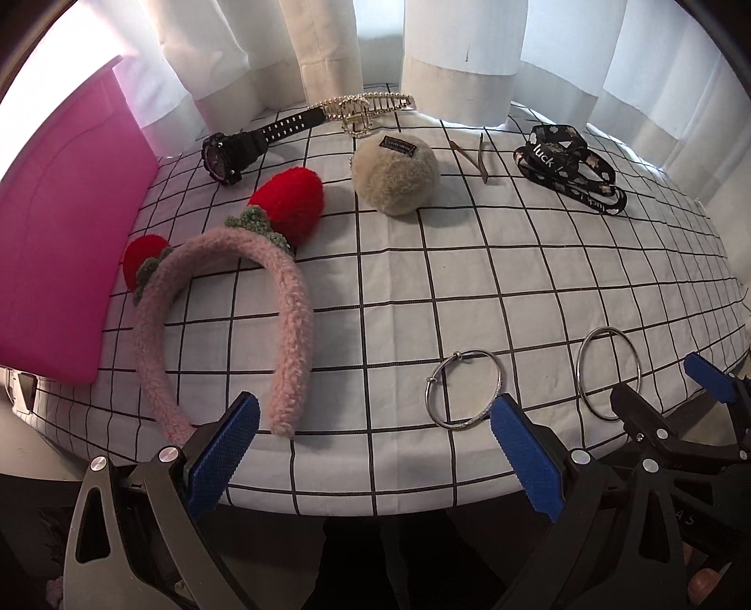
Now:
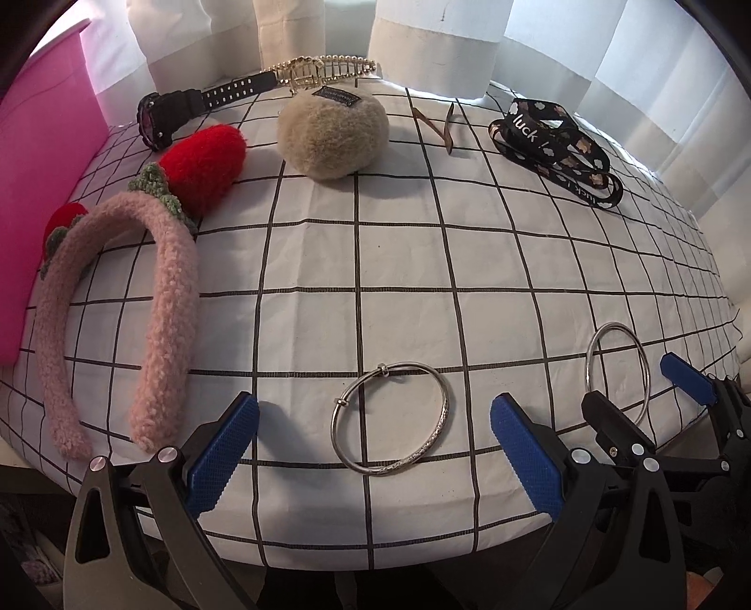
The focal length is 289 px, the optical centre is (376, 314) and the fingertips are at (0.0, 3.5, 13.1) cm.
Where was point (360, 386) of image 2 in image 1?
[442, 368]
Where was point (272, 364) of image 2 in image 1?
[379, 358]
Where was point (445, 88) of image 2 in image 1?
[474, 120]
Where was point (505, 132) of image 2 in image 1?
[527, 158]
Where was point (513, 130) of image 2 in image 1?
[533, 157]
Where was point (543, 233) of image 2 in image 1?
[562, 245]
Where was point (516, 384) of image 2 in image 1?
[547, 361]
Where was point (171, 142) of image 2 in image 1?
[242, 178]
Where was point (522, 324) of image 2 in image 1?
[550, 317]
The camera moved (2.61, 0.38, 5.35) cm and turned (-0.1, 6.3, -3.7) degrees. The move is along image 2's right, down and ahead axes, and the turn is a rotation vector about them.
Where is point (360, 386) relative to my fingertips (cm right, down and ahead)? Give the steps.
Same point in image 1: (442, 368)
Lens distortion: too large to triangulate
Depth by eye ≈ 11.9 cm
Right of the camera = (x - centre x) × depth / focal length = (360 - 376) × 11.9 / 289 = -0.7 cm
Down from the camera = (y - centre y) × depth / focal length = (386 - 314) × 11.9 / 289 = 3.0 cm
From the fingertips = (right, down, depth) - fingertips = (-0.7, 3.0, 11.9) - (0.0, 3.5, 13.1) = (-0.7, -0.5, -1.2) cm
Would the fingertips close on that exact spot? yes
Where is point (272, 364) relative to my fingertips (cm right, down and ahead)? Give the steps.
Same point in image 1: (379, 358)
Lens distortion: too large to triangulate
Depth by eye ≈ 11.8 cm
Right of the camera ≈ -4.5 cm
Down from the camera ≈ 2.2 cm
From the fingertips = (right, down, depth) - fingertips = (-4.5, 2.2, 11.8) - (0.0, 3.5, 13.1) = (-4.5, -1.3, -1.3) cm
Would the fingertips close on that exact spot? maybe
